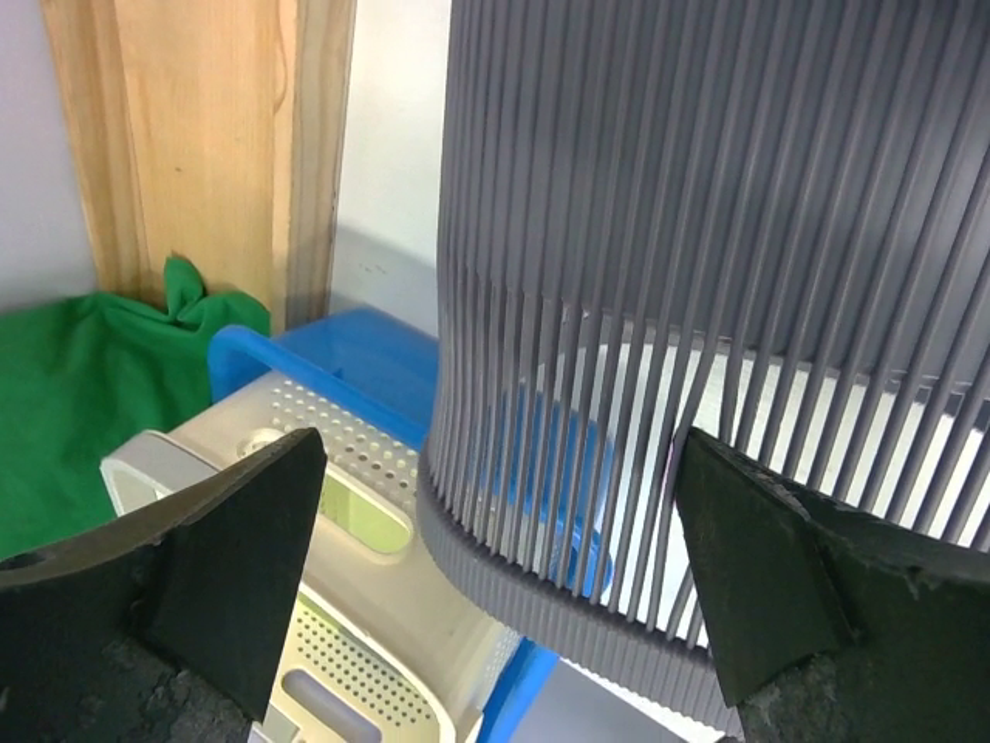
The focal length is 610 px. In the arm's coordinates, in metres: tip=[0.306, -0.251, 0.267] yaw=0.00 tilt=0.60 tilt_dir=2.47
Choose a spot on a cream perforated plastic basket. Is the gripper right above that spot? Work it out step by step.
Cream perforated plastic basket: pixel (390, 658)
Spot straight below the gripper: (523, 416)
Gap right in the picture ≈ -0.075 m
Gap up in the picture ≈ -0.170 m
Picture right, in the arm's axes = (cos(yaw), sin(yaw)) = (cos(0.00), sin(0.00)) = (1.000, 0.000)
Picture up, in the arm's axes = (-sin(yaw), cos(yaw)) = (0.000, 1.000)
Move = gap right × picture right + gap up × picture up = -0.075 × (1.000, 0.000) + (-0.170) × (0.000, 1.000) = (-0.075, -0.170) m
Target = tip + move = (0.306, -0.251) + (-0.075, -0.170) = (0.231, -0.421) m
Length of the move = √((-0.075)² + (-0.170)²) = 0.186 m
Lined up (within 0.02 m)? 0.186 ≥ 0.02, so no
